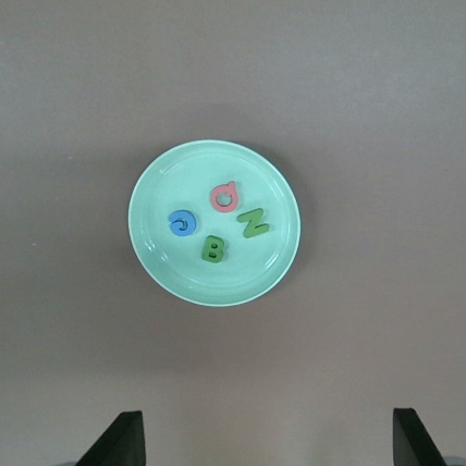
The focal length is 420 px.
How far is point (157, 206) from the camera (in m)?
0.498
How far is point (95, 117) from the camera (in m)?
0.469
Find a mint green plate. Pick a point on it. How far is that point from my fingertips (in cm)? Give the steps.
Where the fingertips would meet: at (268, 416), depth ~ 16.4 cm
Mint green plate: at (220, 258), depth ~ 51.7 cm
Ahead = object depth - fingertip depth = 51.7 - 16.4 = 35.3 cm
Right of the fingertips ~ -8.2 cm
Down from the fingertips ~ -6.5 cm
Straight-line distance = sqrt(ahead**2 + right**2 + down**2) = sqrt(35.3**2 + (-8.2)**2 + (-6.5)**2) = 36.8 cm
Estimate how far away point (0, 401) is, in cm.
59.1
